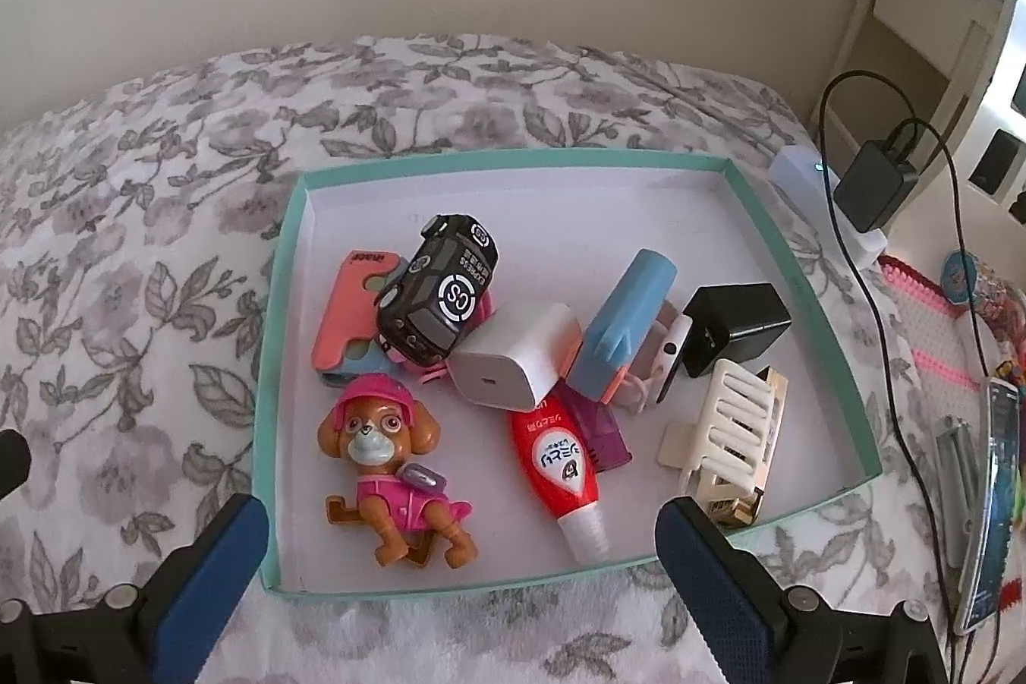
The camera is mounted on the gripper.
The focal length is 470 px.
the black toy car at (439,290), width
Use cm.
Approximately 3.4 cm
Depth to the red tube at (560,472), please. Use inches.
Approximately 7.0 in
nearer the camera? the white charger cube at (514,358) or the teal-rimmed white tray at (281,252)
The white charger cube
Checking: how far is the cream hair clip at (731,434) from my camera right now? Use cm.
Approximately 15.5 cm
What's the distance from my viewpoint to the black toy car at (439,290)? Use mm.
Approximately 175 mm
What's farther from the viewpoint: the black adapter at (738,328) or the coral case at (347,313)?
The coral case
